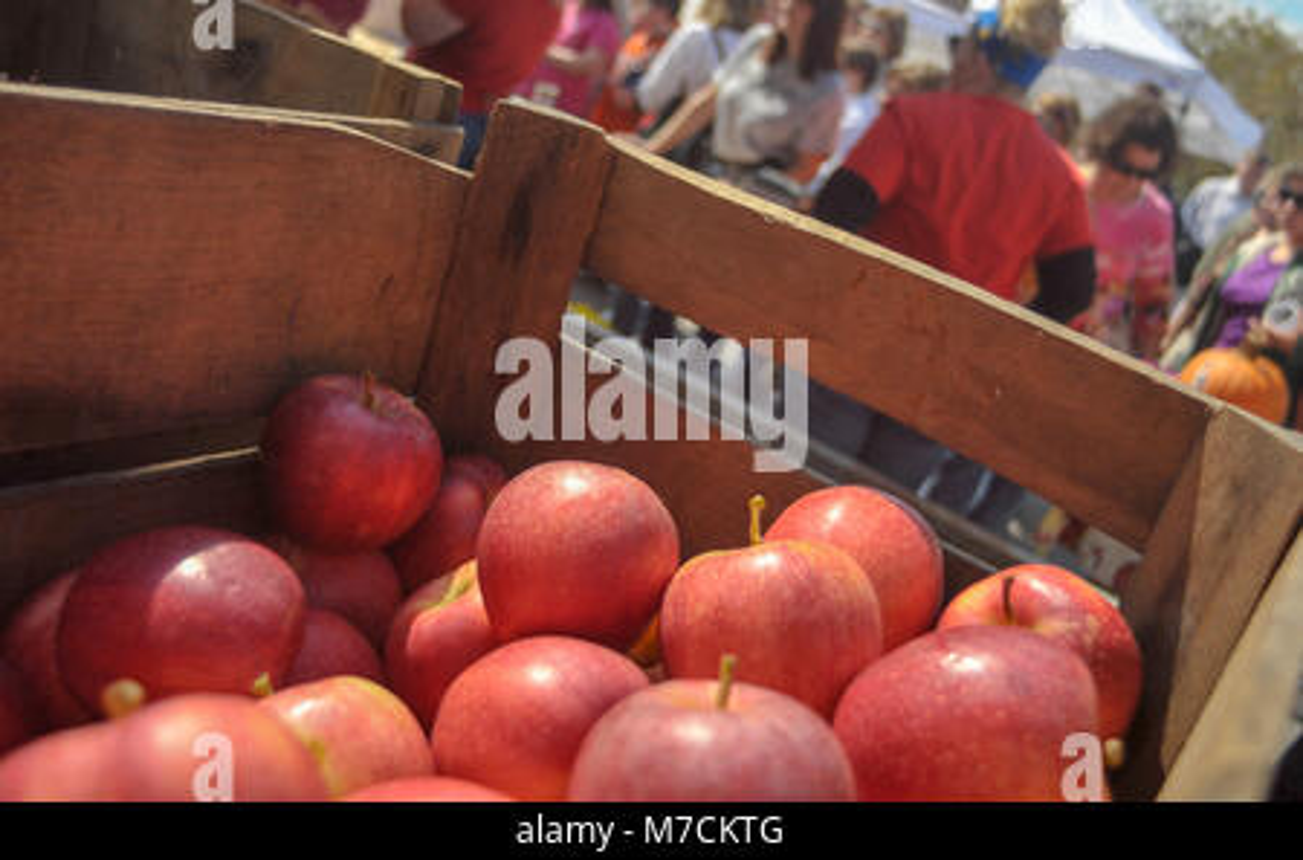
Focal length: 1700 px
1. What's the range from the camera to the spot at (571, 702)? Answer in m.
2.113 meters
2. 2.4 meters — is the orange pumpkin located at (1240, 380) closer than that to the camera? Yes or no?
No
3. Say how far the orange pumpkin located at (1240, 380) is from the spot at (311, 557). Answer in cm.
270.9 centimeters
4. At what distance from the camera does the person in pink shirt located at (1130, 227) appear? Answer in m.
4.634 meters
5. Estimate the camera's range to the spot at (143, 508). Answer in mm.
2365 millimeters
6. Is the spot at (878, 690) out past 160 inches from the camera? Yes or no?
No
